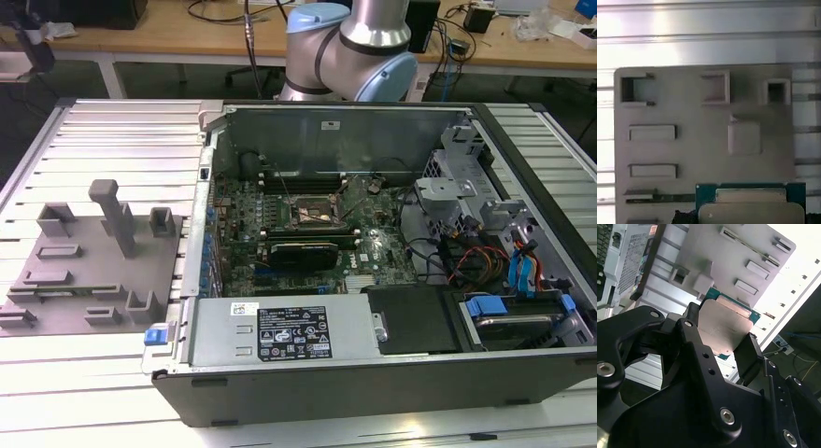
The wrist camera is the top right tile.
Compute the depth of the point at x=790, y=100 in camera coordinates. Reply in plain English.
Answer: Seen from the camera, the point at x=790, y=100 lies at a depth of 42.1 cm.
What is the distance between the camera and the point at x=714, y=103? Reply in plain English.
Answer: The camera is separated from the point at x=714, y=103 by 43.1 cm.
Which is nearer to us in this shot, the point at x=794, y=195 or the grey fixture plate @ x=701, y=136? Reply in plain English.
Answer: From the camera's viewpoint, the closer of the point at x=794, y=195 and the grey fixture plate @ x=701, y=136 is the point at x=794, y=195.
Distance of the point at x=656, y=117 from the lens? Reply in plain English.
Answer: Along the camera's viewing axis, the point at x=656, y=117 is 46.3 cm out.
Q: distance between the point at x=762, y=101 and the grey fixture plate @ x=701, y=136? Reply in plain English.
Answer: Straight-line distance, the point at x=762, y=101 to the grey fixture plate @ x=701, y=136: 8.9 cm.
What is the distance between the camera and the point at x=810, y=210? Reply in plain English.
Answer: The scene depth at the point at x=810, y=210 is 46.7 cm.
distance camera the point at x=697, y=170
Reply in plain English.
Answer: By my estimate, the point at x=697, y=170 is 46.4 cm from the camera.
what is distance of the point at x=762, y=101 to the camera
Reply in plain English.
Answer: The point at x=762, y=101 lies at roughly 42.4 cm from the camera.
